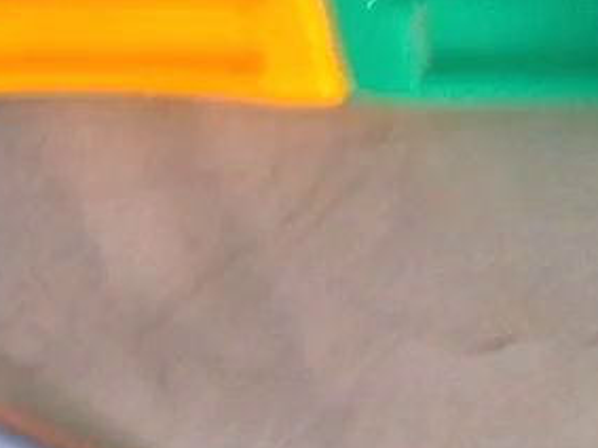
From the camera, how far is point [265, 370]? [inches] Answer in JSON. -> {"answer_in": 8.4}
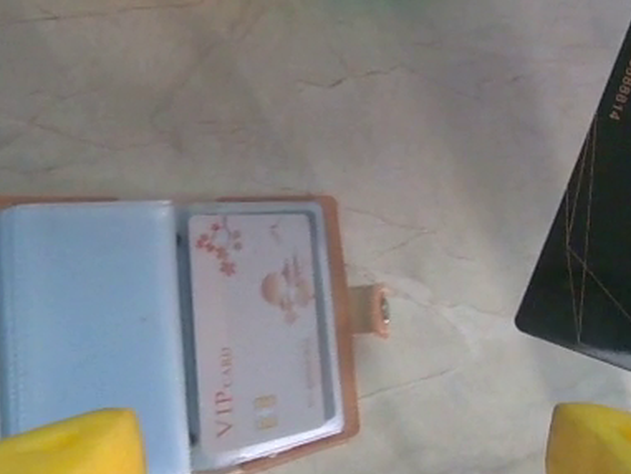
From the camera, how far is point [214, 95]? [inches] Answer in JSON. -> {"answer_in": 10.3}
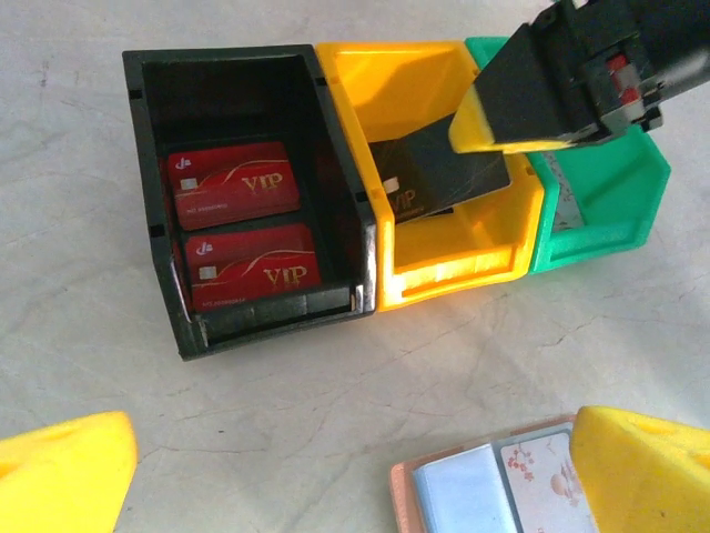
From the camera, how far is point [465, 199]? [inches] Answer in JSON. -> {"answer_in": 10.7}
